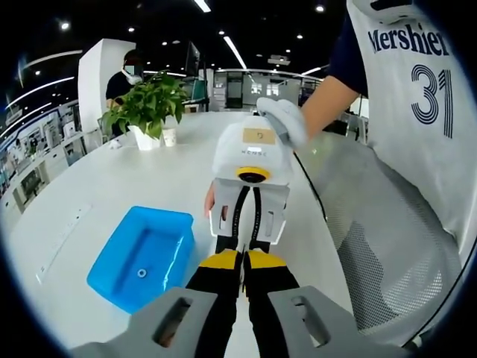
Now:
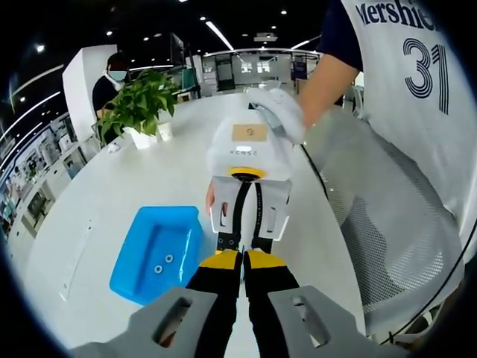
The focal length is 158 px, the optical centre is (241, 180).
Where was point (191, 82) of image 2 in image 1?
[201, 94]
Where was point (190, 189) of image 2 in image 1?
[186, 197]
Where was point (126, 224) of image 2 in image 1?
[115, 221]
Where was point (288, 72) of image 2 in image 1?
[295, 98]
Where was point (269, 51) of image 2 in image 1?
[280, 75]
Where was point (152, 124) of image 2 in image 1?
[158, 127]
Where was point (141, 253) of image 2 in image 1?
[126, 253]
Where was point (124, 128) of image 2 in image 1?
[130, 126]
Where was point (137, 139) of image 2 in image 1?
[140, 140]
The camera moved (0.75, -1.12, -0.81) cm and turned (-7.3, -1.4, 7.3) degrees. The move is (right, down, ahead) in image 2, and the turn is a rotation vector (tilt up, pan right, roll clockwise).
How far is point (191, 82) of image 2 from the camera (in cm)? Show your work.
Same point in image 1: (201, 94)
Lens distortion: too large to triangulate
Depth by eye ≈ 146.8 cm
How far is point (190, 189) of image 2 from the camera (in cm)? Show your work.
Same point in image 1: (186, 197)
Lens distortion: small
Corrected for the turn = (186, 197) rotated by (7.3, 1.4, -7.3) degrees = (192, 183)
Shift in y = 183 - 189 = -6 px, too small to triangulate
Depth by eye ≈ 35.8 cm
